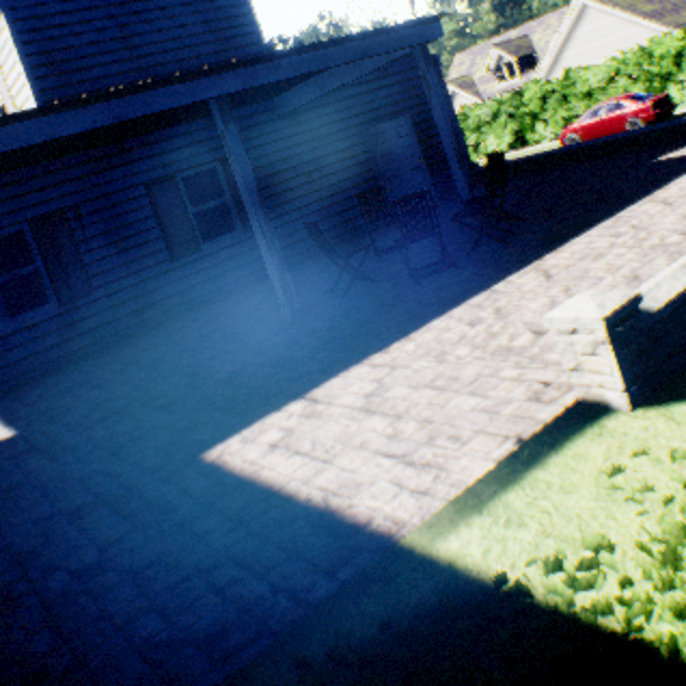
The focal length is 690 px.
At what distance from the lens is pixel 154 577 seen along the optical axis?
422 cm

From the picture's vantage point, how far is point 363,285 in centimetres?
1001

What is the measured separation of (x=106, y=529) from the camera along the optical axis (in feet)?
16.5

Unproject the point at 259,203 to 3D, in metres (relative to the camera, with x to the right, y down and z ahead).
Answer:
(-1.11, -1.86, 9.01)

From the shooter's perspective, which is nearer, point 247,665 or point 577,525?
point 247,665

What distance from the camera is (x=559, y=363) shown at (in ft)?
17.0

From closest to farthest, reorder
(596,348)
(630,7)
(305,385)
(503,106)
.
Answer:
1. (596,348)
2. (305,385)
3. (503,106)
4. (630,7)

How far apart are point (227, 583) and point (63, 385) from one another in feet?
24.2

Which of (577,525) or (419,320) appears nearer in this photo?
(577,525)

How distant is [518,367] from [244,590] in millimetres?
2599

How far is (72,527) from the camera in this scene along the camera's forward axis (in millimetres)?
5266

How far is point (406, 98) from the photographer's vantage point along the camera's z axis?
16624 mm

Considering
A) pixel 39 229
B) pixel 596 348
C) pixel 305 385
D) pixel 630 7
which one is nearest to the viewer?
pixel 596 348

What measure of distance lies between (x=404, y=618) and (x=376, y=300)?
234 inches

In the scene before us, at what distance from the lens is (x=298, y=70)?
8.91 meters

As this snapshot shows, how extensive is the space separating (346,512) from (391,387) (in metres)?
1.77

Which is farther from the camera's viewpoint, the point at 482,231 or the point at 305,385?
the point at 482,231

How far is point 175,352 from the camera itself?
32.4 feet

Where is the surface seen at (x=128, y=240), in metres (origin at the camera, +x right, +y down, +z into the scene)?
(-4.07, -1.94, 12.73)

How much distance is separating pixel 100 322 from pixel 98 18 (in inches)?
229

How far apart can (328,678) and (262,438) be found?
2678 mm

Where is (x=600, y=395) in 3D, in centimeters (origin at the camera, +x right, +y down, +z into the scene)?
(164, 30, 469)

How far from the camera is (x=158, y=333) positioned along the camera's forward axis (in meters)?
11.9
